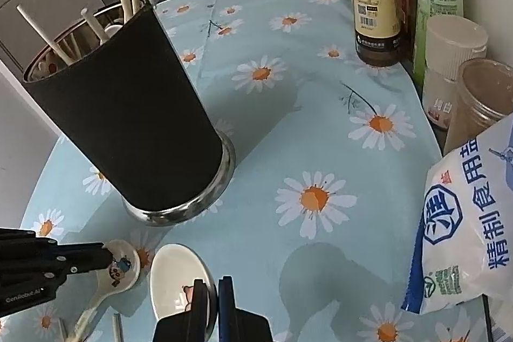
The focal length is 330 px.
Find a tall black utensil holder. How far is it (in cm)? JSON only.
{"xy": [127, 103], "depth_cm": 20.0}
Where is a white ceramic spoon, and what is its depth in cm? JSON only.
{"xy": [124, 269], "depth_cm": 27.6}
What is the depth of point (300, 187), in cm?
26.1
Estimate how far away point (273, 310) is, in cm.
21.7
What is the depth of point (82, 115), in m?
0.20
